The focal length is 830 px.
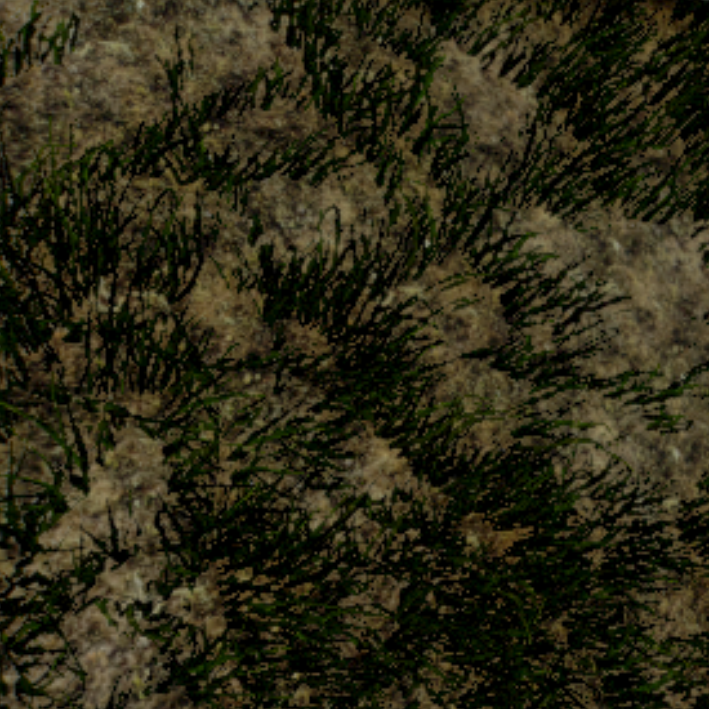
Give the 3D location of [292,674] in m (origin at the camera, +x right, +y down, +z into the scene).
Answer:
(-0.17, 0.93, 2.36)

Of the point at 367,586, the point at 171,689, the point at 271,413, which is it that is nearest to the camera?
the point at 171,689

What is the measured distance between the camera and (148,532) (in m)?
2.62

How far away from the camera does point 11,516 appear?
222 centimetres

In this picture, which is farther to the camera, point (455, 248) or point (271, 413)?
point (455, 248)

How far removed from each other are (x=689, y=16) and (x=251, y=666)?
13.6ft

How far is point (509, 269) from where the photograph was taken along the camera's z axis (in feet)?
10.4

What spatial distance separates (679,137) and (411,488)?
8.50 ft

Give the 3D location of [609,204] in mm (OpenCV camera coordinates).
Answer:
(1221, -700, 3845)

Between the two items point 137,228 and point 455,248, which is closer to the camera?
point 137,228

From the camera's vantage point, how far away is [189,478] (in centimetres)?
248

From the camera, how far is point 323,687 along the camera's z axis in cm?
263

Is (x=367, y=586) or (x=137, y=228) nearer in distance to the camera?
(x=367, y=586)

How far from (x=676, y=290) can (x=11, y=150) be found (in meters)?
2.84

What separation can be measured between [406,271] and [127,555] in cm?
139

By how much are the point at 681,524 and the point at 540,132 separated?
6.25 ft

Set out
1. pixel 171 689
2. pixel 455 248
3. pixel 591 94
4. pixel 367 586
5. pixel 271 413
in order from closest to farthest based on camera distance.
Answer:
pixel 171 689 < pixel 367 586 < pixel 271 413 < pixel 455 248 < pixel 591 94

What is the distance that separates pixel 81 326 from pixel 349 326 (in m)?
0.88

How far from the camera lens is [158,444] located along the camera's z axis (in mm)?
2729

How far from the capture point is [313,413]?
295cm

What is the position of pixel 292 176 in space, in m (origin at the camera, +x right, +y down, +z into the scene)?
(-0.22, -0.67, 3.24)

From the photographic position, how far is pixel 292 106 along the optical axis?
339 centimetres

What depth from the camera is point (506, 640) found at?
9.31ft
